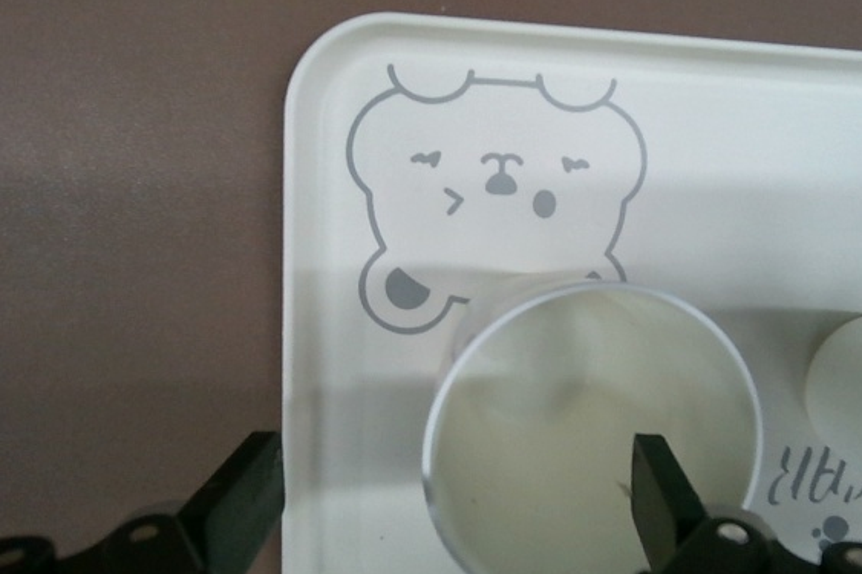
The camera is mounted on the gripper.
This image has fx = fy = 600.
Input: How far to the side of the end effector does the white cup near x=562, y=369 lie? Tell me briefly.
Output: Roughly 3.4 centimeters right.
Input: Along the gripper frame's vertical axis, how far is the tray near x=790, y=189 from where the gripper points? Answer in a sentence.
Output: Go 7.7 centimeters up.
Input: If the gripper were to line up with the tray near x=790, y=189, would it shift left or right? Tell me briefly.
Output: Right!
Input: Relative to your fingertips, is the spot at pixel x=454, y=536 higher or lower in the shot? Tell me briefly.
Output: In the shot, the spot at pixel x=454, y=536 appears lower than the fingertips.
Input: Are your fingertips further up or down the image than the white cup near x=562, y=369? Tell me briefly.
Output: In the image, the fingertips appear further down.
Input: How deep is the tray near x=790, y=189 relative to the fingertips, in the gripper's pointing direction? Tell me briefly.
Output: 6.3 centimeters from the fingertips.
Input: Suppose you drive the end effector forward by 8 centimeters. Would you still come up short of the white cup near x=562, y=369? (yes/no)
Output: no
